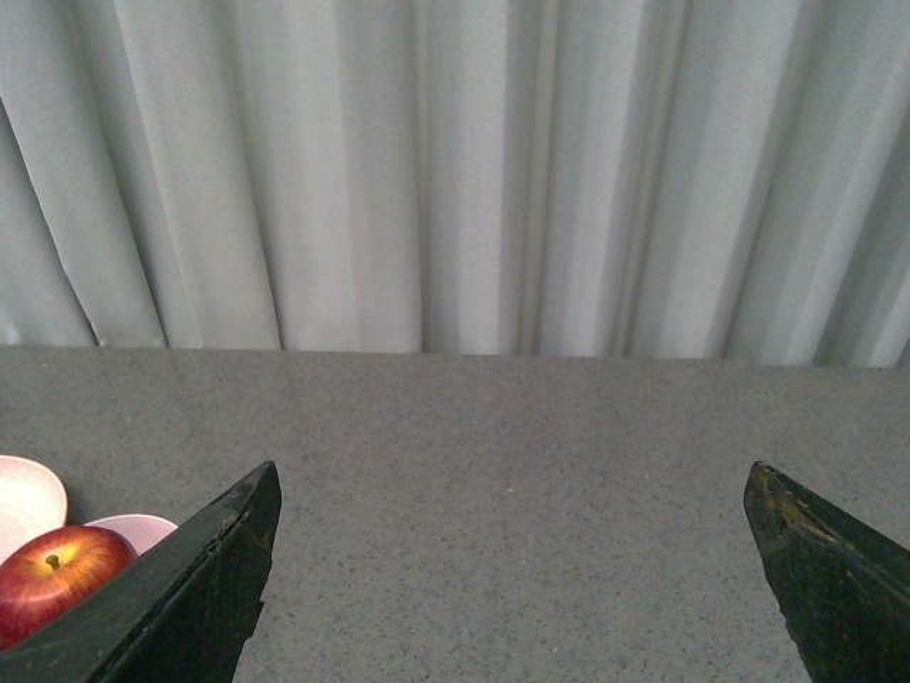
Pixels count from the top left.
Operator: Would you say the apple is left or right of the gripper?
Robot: Left
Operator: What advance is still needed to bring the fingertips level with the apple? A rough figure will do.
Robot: 15 cm
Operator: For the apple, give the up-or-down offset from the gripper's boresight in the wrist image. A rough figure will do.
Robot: Down 20 cm
